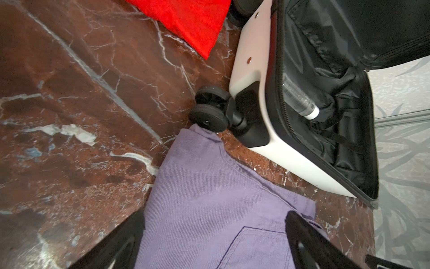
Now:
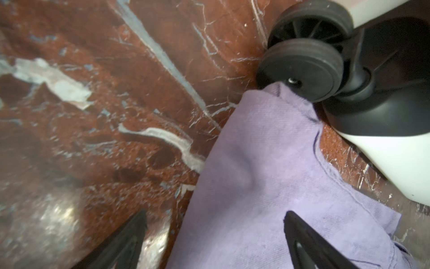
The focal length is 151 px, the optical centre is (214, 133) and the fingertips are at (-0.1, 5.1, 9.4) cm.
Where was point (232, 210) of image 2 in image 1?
[175, 195]
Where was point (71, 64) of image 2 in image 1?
[87, 124]
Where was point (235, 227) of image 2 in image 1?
[178, 206]
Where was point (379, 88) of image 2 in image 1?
[248, 122]
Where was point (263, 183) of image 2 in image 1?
[194, 178]
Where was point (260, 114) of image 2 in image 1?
[185, 140]
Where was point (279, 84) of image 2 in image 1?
[195, 125]
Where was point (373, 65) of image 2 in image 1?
[246, 110]
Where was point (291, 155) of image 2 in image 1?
[208, 161]
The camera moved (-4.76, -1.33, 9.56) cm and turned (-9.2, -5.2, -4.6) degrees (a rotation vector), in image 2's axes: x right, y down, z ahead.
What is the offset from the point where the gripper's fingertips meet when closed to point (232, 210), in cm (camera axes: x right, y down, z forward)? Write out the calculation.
Same point in image 1: (175, 195)
Lens distortion: small
Without the rotation = (175, 195) rotated by (9.2, 5.2, 4.6) degrees = (187, 165)
Shift in x = 187 − 232 = -45 px
Pixels from centre = 187 − 214 = -27 px
Depth = (focal length × move right − pixels from centre × move ahead) / shift = (151 × (-4.76) − (-27) × 9.56) / (-45) = (-718.76 − (-258.12)) / (-45) = -460.64 / (-45) = 10.2 cm
Right of the camera ≈ 1.2 cm
Down from the camera ≈ 4.8 cm
Offset = (right, down, depth) − fingertips = (1.2, 4.8, 10.2) − (-0.1, 5.1, 9.4) = (1.3, -0.3, 0.8) cm
Would closing now pinch that exact spot? maybe
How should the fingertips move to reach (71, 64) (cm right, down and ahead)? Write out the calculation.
Same point in image 1: (87, 124)
Lens distortion: small
Without the rotation = (87, 124) rotated by (9.2, 5.2, 4.6) degrees = (108, 91)
Shift in x = 108 − 71 = 37 px
Pixels from centre = 108 − 214 = -106 px
Depth = (focal length × move right − pixels from centre × move ahead) / shift = (151 × (-4.76) − (-106) × 9.56) / 37 = (-718.76 − (-1013.36)) / 37 = 294.6 / 37 = 8.0 cm
Right of the camera ≈ -7.5 cm
Down from the camera ≈ -3.5 cm
Offset = (right, down, depth) − fingertips = (-7.5, -3.5, 8.0) − (-0.1, 5.1, 9.4) = (-7.4, -8.6, -1.4) cm
Would closing now pinch that exact spot? no
